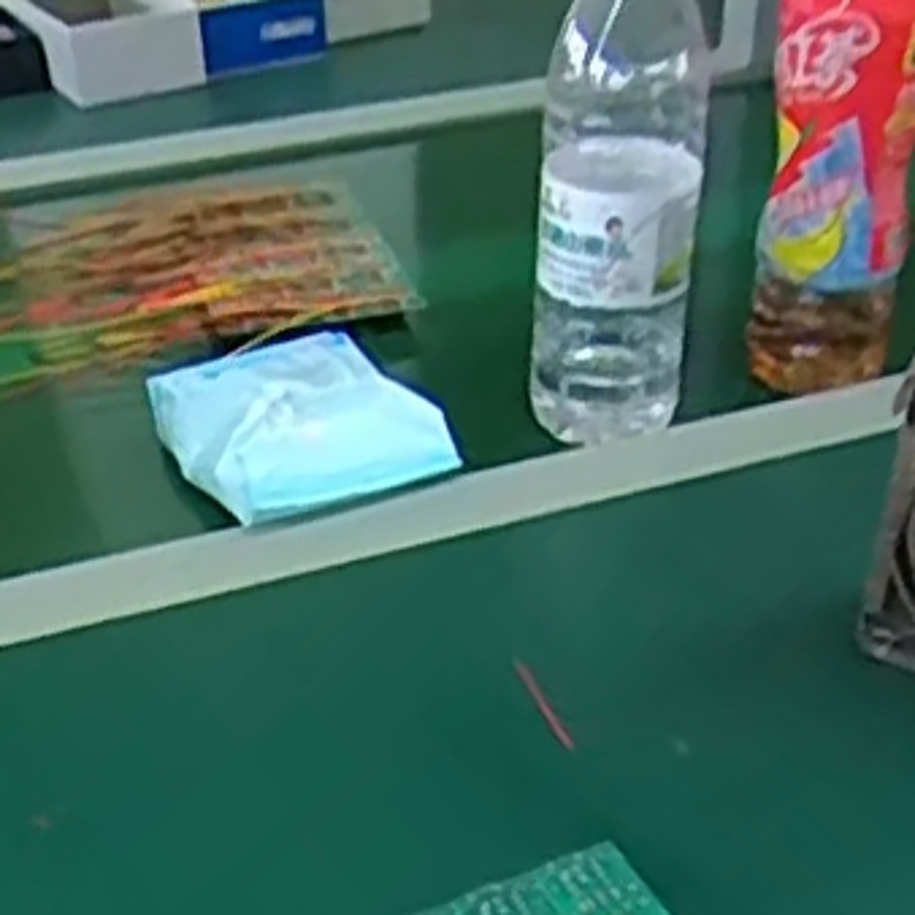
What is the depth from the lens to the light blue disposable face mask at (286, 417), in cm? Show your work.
Opposite edges: (176, 468), (432, 401)
True span across the line of sight ≈ 10.8 cm
Span in the image = √((432 - 176)² + (468 - 401)²) = 265 px
Focal length ≈ 1520 px
Distance from the camera = focal length × true span / span in the image = 1520 × 10.8 / 265 = 61.9 cm
